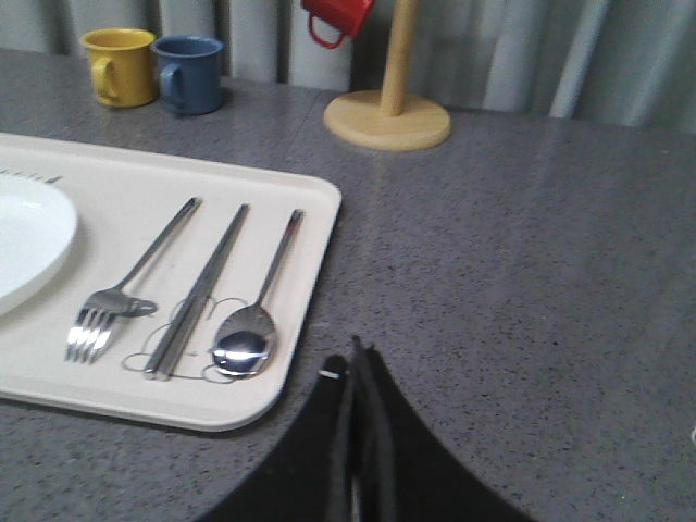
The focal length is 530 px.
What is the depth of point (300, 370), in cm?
32.1
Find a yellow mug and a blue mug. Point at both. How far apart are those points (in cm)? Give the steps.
Yellow mug: at (120, 54), depth: about 57.1 cm
Blue mug: at (189, 60), depth: about 56.8 cm
Offset across the image: about 7.4 cm
Depth offset = 57.1 - 56.8 = 0.3 cm
Distance = sqrt(offset across the image^2 + depth offset^2) = sqrt(7.4^2 + 0.3^2) = 7.4 cm
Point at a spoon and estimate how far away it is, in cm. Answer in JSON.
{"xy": [245, 343], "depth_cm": 32.1}
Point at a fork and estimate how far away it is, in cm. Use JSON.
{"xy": [88, 336], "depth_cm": 32.6}
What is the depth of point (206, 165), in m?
0.493
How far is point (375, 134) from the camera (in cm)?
57.9
